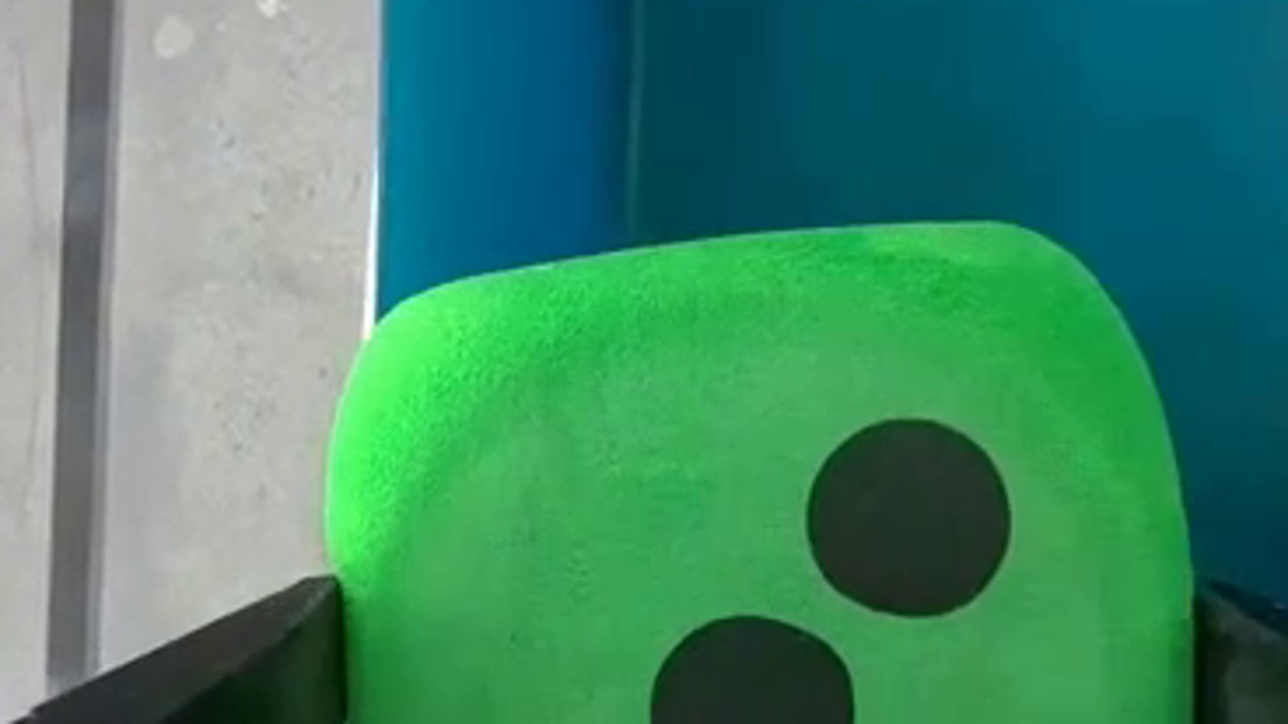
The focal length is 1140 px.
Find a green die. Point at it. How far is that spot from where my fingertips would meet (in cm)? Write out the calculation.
Where the fingertips would meet: at (766, 617), depth ≈ 11.0 cm
Green die: at (757, 529), depth ≈ 9.8 cm
Ahead = object depth − fingertip depth = 9.8 − 11.0 = -1.2 cm
Right of the fingertips ≈ -0.2 cm
Down from the fingertips ≈ -0.9 cm
Straight-line distance = √(ahead² + right² + down²) = √((-1.2)² + (-0.2)² + (-0.9)²) = 1.5 cm
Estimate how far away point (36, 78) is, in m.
1.464
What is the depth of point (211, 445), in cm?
139.1
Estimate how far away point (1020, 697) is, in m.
0.097
